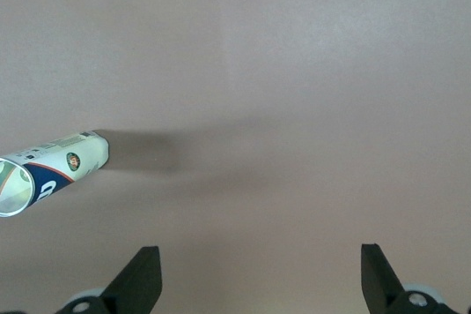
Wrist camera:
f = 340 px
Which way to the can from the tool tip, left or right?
Left.
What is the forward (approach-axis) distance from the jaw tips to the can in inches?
Approximately 10.4 in.
